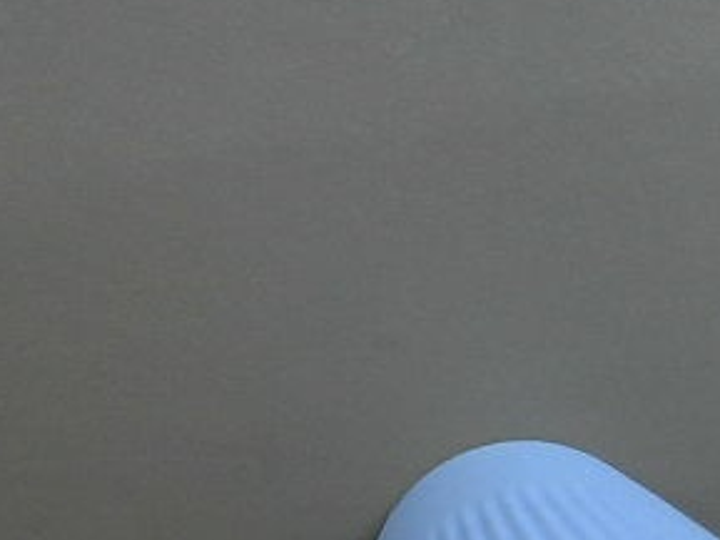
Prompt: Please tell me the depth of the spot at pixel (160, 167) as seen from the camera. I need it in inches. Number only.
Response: 7.9

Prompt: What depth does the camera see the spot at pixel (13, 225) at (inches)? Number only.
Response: 7.9

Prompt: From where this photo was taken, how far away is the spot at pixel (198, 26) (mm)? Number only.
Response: 197

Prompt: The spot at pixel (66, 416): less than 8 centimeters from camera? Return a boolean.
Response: False

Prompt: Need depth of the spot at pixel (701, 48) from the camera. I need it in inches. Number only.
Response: 8.0

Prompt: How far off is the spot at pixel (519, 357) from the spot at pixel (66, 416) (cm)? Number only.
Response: 8.2

